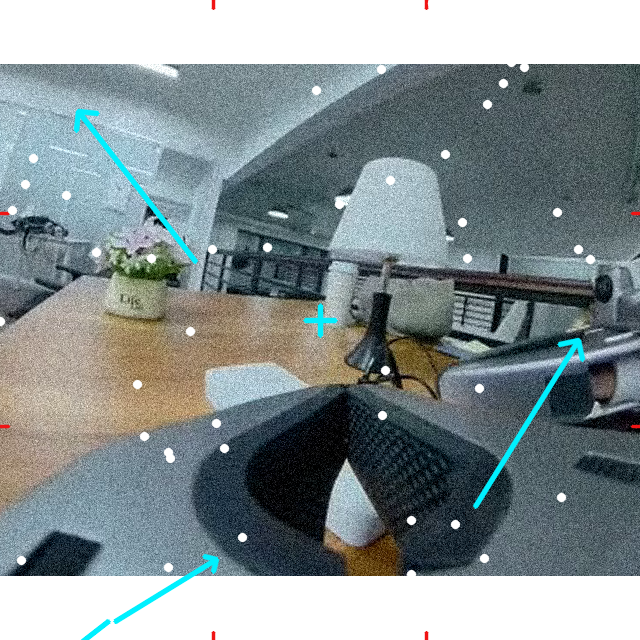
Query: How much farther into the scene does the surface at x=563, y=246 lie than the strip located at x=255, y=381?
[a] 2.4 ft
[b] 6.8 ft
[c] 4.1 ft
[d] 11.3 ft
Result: [d] 11.3 ft
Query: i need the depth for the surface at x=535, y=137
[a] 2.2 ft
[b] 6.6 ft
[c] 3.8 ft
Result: [b] 6.6 ft
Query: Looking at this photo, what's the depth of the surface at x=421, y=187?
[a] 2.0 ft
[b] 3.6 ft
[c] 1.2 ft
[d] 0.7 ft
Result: [c] 1.2 ft
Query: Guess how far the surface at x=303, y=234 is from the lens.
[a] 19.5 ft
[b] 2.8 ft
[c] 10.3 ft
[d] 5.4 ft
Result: [a] 19.5 ft
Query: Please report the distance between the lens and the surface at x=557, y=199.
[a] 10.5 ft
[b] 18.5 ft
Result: [a] 10.5 ft
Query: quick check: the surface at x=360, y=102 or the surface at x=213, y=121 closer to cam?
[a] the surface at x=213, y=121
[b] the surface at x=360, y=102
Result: [b] the surface at x=360, y=102
